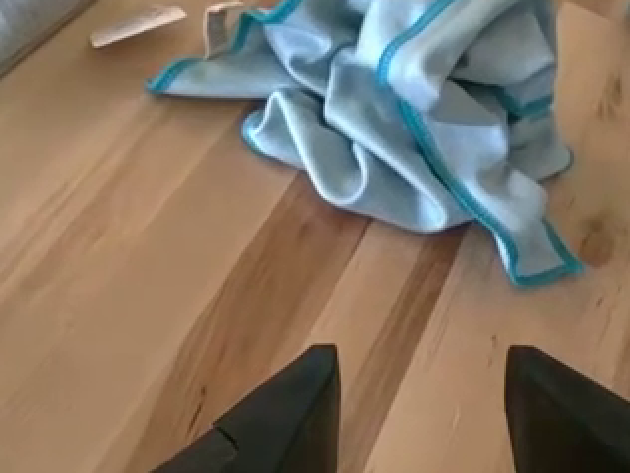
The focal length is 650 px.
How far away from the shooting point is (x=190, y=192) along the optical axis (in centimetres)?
31.1

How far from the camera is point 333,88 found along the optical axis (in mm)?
316

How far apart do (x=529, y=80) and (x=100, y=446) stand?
252mm

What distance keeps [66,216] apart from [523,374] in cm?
24.7

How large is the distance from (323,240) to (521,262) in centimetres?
9.3

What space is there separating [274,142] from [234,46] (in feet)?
0.202

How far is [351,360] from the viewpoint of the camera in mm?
272

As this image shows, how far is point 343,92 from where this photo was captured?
31.5 cm

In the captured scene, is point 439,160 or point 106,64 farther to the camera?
point 106,64

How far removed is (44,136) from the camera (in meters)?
0.318

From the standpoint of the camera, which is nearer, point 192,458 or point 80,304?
point 192,458

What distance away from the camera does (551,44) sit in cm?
32.4

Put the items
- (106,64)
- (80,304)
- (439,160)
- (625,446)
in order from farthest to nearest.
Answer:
1. (106,64)
2. (439,160)
3. (80,304)
4. (625,446)

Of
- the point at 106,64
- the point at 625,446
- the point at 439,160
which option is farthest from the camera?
the point at 106,64

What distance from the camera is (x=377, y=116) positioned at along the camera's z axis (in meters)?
0.311

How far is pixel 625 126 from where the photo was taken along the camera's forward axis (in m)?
0.379

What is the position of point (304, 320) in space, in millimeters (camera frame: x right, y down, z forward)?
(-4, 36, 280)

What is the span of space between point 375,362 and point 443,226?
0.243 feet

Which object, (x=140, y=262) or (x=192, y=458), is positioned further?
(x=140, y=262)

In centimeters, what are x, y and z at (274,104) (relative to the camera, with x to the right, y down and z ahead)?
(-1.9, -6.3, 31.8)

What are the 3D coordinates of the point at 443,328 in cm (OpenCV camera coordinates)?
(5.8, 4.1, 28.6)

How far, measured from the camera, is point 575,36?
0.425m

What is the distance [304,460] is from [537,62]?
28.5 cm
